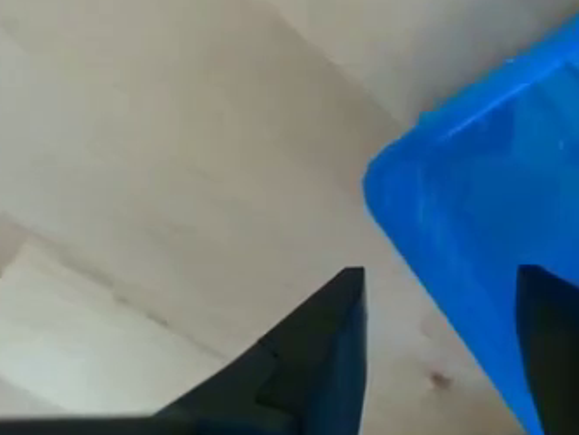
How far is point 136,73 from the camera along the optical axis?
173 millimetres

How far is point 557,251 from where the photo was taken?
183 mm

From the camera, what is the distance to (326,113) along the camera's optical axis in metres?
0.17

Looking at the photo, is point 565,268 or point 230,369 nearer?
point 230,369

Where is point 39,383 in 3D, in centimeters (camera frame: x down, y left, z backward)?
(5.6, 8.4, -21.0)

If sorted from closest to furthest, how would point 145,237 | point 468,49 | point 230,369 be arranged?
point 230,369
point 468,49
point 145,237

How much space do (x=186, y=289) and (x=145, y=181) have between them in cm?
3.9

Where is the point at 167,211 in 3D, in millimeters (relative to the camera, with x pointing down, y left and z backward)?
(-2, 37, -187)

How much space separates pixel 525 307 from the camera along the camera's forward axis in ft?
0.31

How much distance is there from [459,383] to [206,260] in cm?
10.4

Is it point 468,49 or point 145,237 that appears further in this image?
point 145,237

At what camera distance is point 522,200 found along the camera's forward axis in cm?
17.8

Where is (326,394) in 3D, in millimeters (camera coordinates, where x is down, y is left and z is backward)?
(20, -4, -66)

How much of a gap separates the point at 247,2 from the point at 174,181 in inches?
2.32

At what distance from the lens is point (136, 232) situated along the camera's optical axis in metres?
0.19

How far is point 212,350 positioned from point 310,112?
90 millimetres

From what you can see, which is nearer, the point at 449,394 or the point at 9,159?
the point at 9,159

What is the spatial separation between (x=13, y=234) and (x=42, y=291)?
0.02 meters

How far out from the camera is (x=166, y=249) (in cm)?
19.2

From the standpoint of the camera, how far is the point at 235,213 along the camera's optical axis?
187 millimetres

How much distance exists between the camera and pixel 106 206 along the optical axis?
18.8cm

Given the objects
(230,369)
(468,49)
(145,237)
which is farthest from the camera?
(145,237)

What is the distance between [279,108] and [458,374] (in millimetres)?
118
